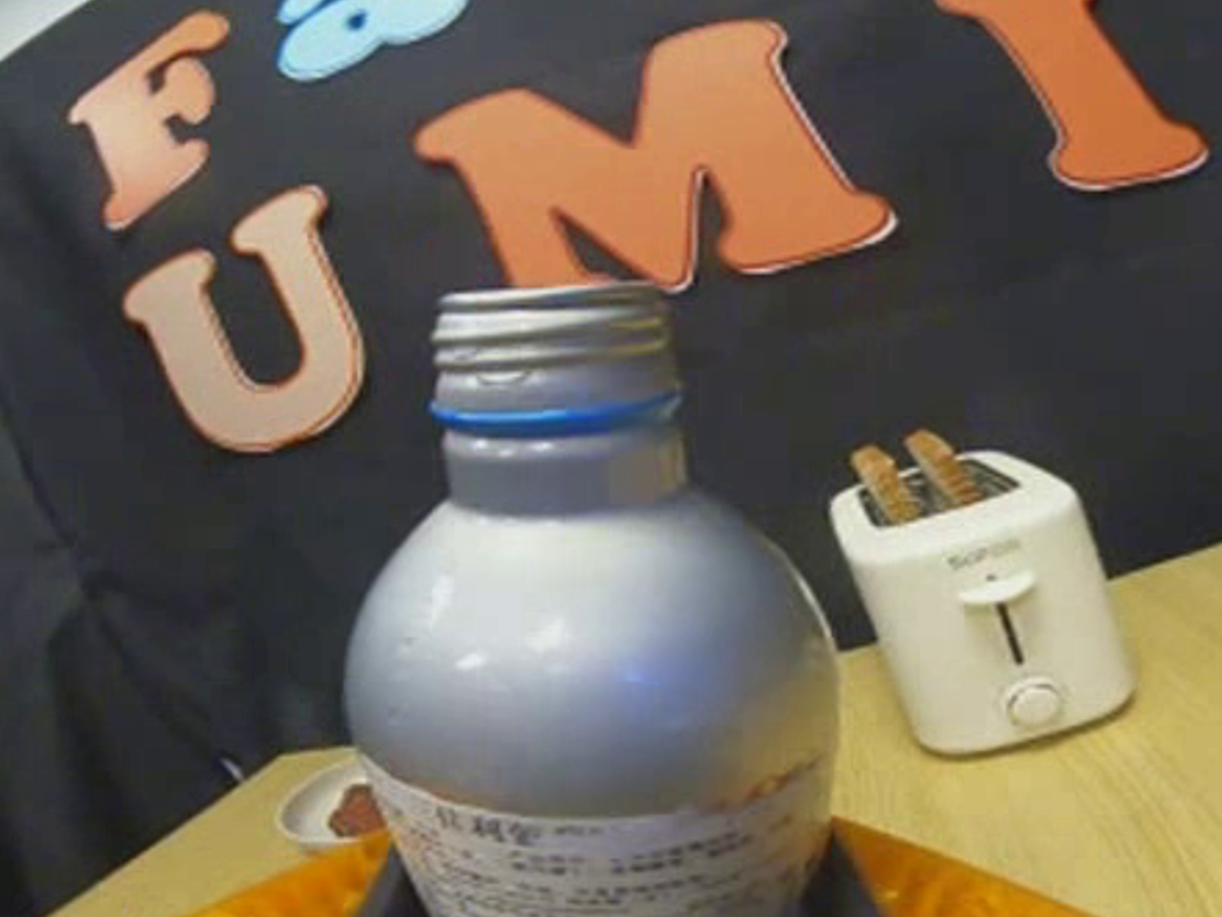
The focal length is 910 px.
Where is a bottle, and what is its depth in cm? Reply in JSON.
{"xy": [597, 652], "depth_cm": 9.6}
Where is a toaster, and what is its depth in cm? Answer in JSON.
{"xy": [965, 541], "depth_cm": 44.4}
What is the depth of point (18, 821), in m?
1.050
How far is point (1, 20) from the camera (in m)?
1.119
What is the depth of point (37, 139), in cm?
109.3
